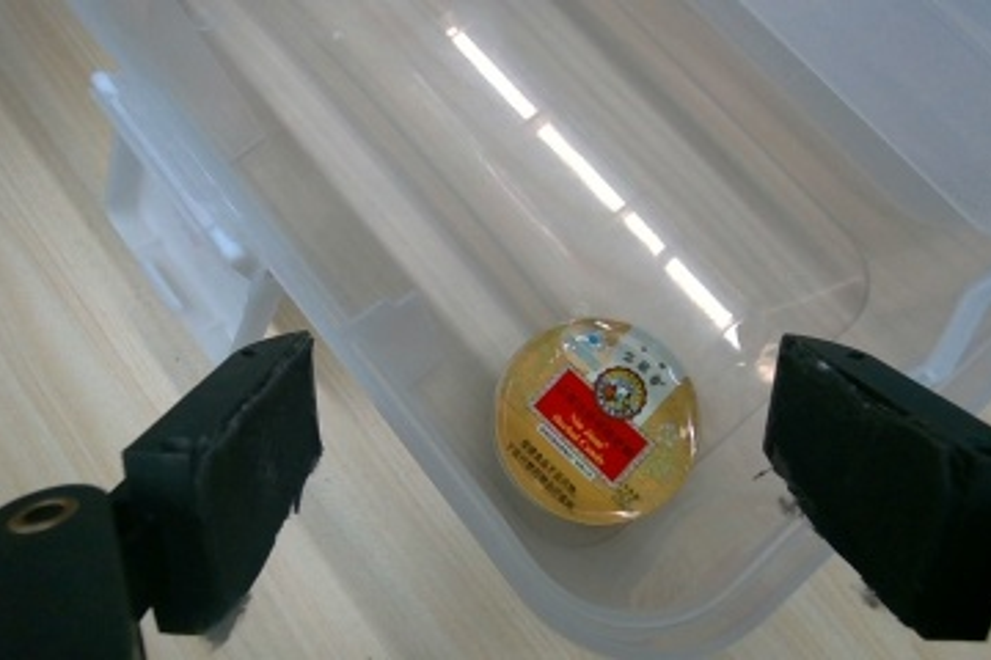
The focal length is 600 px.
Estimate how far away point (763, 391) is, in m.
0.23
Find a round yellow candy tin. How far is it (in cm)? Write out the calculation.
Position in the image: (598, 397)
Opposite edges: (595, 320), (595, 523)
Span in pixels = 523 - 320 = 203 px
Real span: about 6.7 cm
Depth = focal length * real span / span in pixels = 600 * 6.7 / 203 = 19.8 cm
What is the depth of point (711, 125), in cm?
25.5
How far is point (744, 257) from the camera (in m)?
0.24
